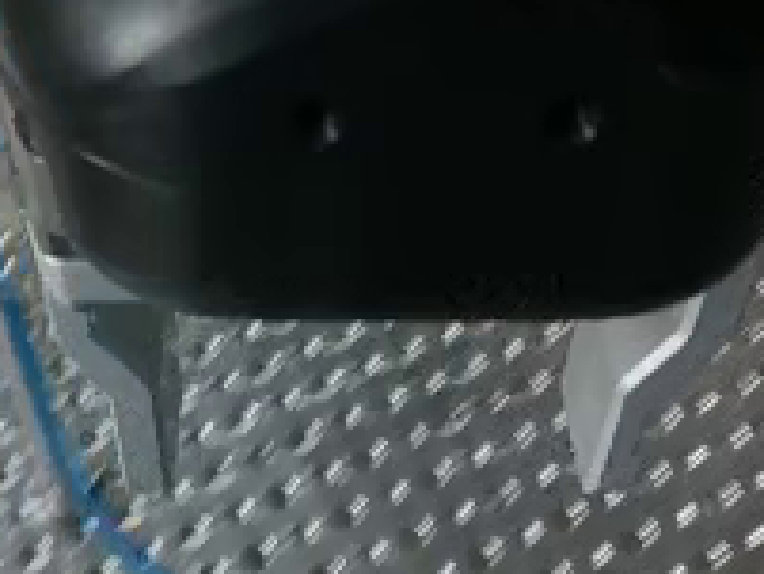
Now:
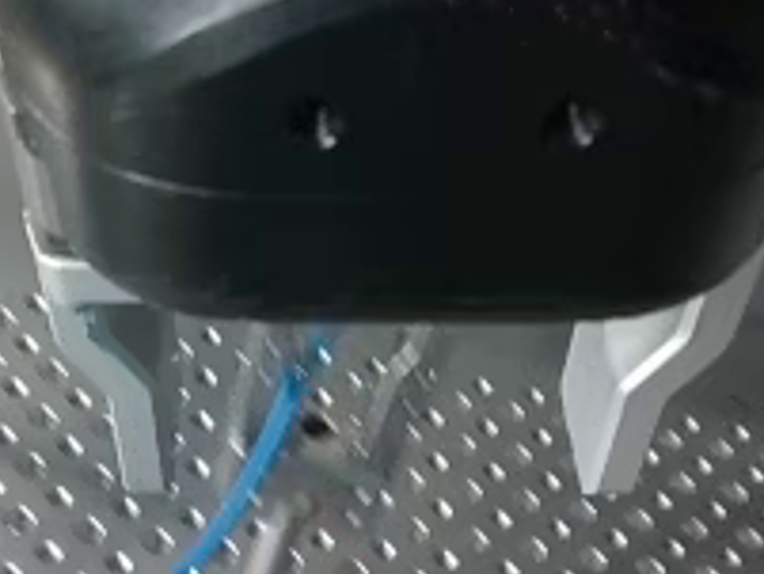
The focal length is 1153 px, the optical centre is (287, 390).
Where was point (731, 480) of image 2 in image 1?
out of view
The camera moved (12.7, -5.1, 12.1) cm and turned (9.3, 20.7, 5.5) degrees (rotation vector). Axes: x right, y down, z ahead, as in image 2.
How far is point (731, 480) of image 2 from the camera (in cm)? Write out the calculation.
Match in image 1: out of view, so can't triangulate
Depth by eye: about 41.0 cm
